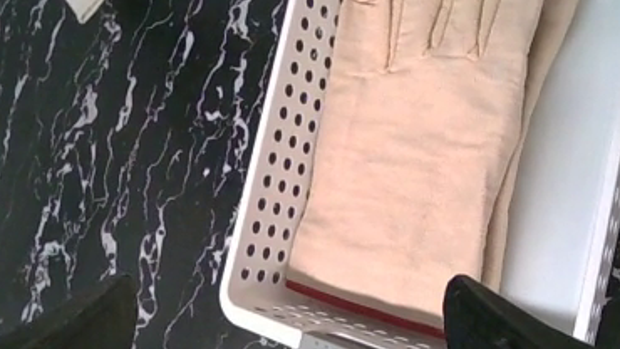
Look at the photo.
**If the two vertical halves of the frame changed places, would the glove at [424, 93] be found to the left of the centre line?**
yes

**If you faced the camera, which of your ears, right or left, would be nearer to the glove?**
left

